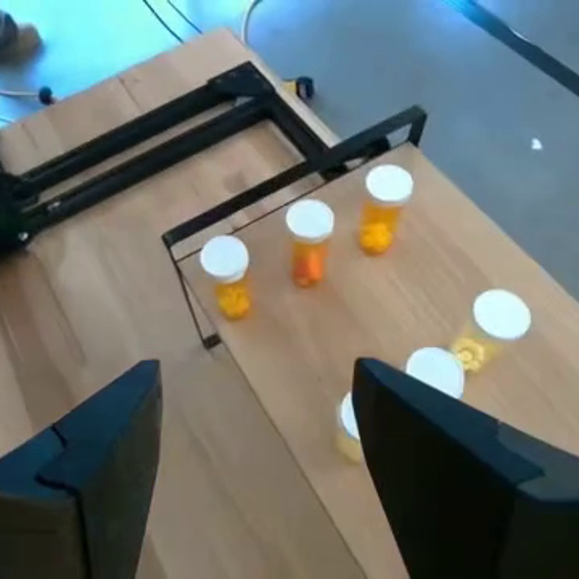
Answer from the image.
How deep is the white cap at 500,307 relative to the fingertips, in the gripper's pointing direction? 13.9 cm
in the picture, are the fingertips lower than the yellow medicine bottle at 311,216 yes
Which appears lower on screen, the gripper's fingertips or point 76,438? point 76,438
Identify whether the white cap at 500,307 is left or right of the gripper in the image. right
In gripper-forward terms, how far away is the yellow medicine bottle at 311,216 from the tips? 19.5 cm
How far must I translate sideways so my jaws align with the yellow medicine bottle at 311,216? 4.3 cm to the right
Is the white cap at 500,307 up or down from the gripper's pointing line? down
